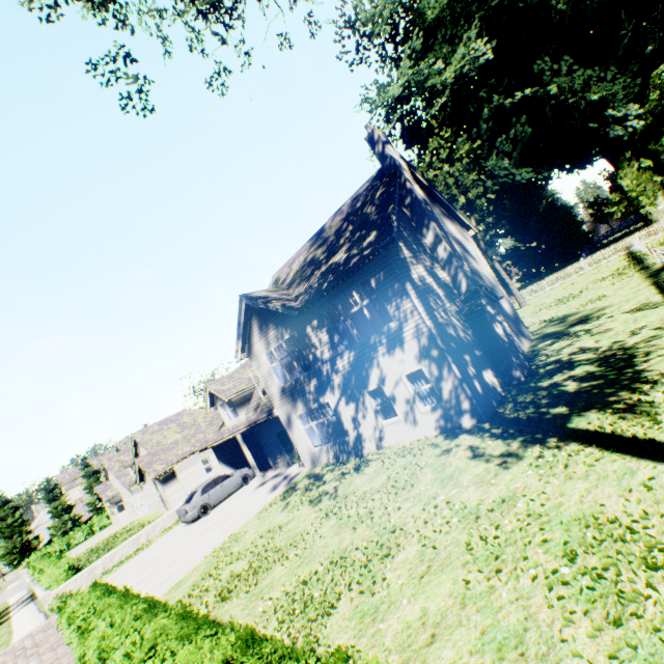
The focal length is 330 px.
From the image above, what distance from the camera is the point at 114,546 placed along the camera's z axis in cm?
2602

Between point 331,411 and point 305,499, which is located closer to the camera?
point 305,499

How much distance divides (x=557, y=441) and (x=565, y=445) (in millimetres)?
344

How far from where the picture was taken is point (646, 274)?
60.9ft

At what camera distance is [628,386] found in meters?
8.25

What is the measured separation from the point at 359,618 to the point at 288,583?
2801 mm

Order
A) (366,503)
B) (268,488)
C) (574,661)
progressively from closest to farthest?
(574,661), (366,503), (268,488)

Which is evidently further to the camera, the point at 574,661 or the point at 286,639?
the point at 286,639

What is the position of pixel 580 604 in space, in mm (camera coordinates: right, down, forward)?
(3076, 3371, 4109)

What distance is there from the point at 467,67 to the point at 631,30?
14.9m

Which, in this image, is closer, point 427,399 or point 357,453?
point 427,399

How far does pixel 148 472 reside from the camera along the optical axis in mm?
27797

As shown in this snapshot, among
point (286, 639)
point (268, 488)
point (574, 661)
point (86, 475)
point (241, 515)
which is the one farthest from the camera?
point (86, 475)

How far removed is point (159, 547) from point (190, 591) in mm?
9944

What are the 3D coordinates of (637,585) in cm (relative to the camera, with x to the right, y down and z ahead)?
(366, 304, 397)

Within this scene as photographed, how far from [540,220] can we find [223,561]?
54066 mm

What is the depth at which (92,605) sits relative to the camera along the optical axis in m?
7.61

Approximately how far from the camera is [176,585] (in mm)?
11695

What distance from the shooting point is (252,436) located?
80.8 feet

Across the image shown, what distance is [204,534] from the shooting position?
15875 mm

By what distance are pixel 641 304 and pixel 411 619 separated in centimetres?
1578

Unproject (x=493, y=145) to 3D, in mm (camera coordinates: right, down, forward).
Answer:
(15056, -17380, 30984)

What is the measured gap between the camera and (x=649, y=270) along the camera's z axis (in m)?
19.1
